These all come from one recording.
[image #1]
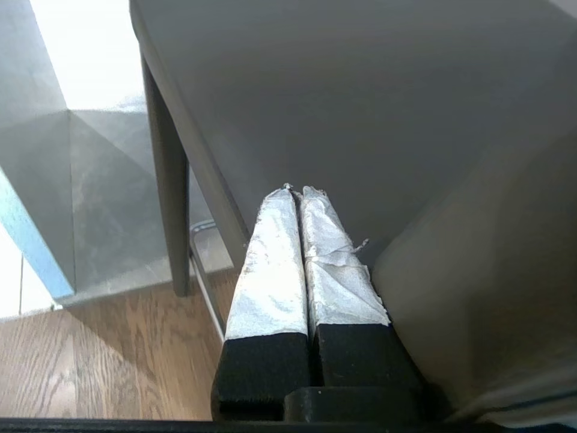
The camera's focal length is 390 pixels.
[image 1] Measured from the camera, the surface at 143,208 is 91 cm away.
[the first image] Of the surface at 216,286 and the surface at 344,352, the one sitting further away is the surface at 216,286.
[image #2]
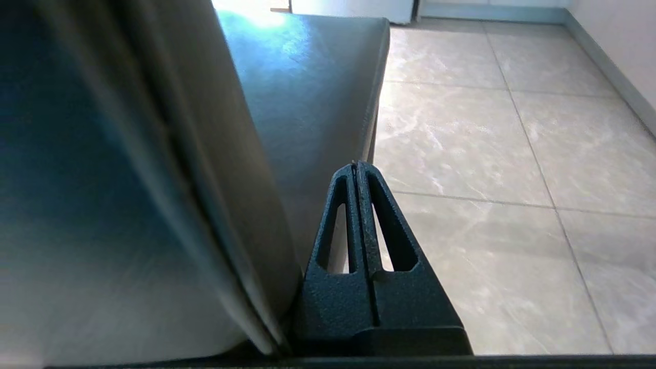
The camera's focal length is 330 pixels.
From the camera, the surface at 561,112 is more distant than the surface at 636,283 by 46 cm.
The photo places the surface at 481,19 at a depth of 174 cm.
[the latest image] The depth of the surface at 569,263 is 82 cm.
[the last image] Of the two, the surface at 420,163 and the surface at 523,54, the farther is the surface at 523,54.
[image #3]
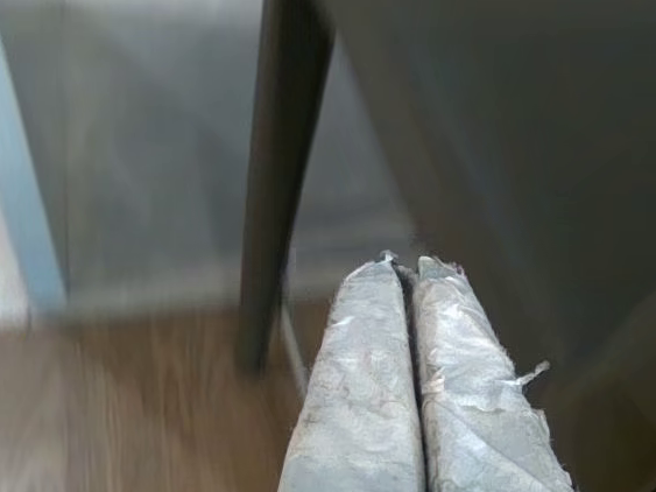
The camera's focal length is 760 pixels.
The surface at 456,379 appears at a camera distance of 10 cm.
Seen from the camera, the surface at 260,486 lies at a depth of 79 cm.
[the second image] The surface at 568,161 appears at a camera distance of 106 cm.
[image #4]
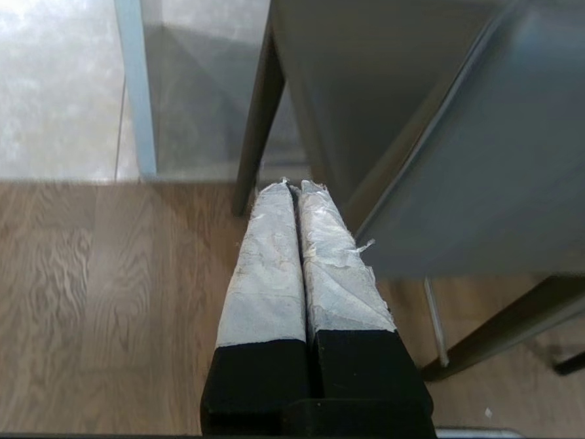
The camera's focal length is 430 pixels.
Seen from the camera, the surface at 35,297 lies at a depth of 85 cm.
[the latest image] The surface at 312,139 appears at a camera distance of 46 cm.
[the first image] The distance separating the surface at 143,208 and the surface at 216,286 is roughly 27 cm.
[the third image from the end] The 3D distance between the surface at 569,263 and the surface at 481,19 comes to 144 cm.
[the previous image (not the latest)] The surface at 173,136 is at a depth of 109 cm.
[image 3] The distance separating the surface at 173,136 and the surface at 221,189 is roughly 12 cm.
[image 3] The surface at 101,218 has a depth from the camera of 98 cm.
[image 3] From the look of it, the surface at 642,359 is 17 cm from the camera.
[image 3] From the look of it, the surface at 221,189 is 104 cm from the camera.
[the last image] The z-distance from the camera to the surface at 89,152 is 105 cm.
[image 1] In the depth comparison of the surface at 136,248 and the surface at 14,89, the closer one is the surface at 14,89.
